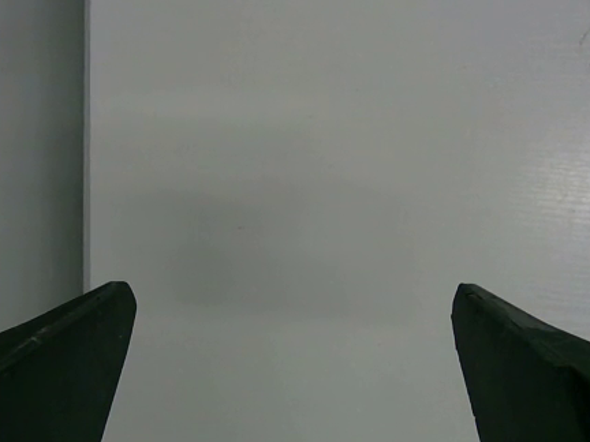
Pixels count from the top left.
How far into the scene is the spot at (358, 404), counting from the camera?
A: 37.7 cm
B: 56.5 cm
Answer: A
Range to the spot at (383, 341)?
A: 36.9 cm
B: 24.5 cm
C: 16.3 cm
Answer: A
Could you estimate how far the spot at (348, 438) is from the camera?
A: 116.8 cm
B: 38.1 cm
C: 66.7 cm
D: 204.5 cm
Answer: B
what depth is the spot at (298, 240) at
A: 80.8 cm
B: 38.2 cm
Answer: B
Need depth of the spot at (85, 27) from the camera.
A: 19.9 cm
B: 93.2 cm
C: 9.2 cm
D: 43.1 cm
Answer: D
How far off is the spot at (284, 163) from whoever took this picture?
A: 21.7 cm
B: 12.4 cm
C: 38.2 cm
Answer: C
how far away is the spot at (85, 27) from the spot at (358, 404)
A: 6.9 cm
B: 20.8 cm
C: 35.9 cm
D: 12.0 cm
Answer: C
